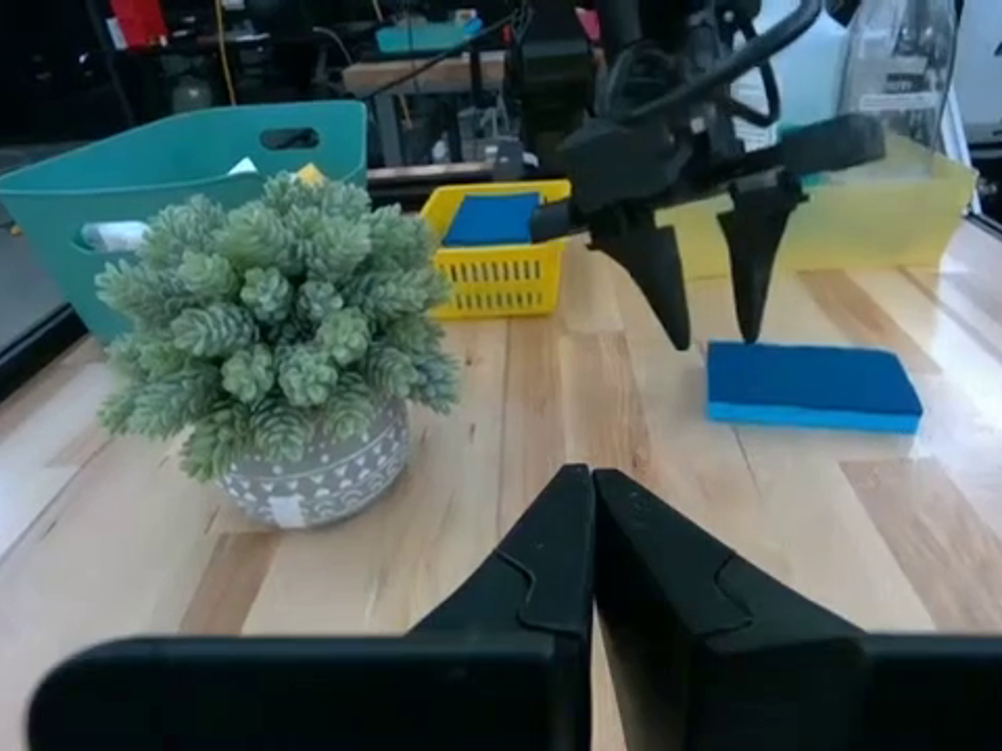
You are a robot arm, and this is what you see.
Tell me how long the blue sponge near (810,386) is, end to end.
That's around 10.4 centimeters.
Which one is more in the foreground, the blue sponge near (810,386) or the bin near (161,163)?
The blue sponge, I think.
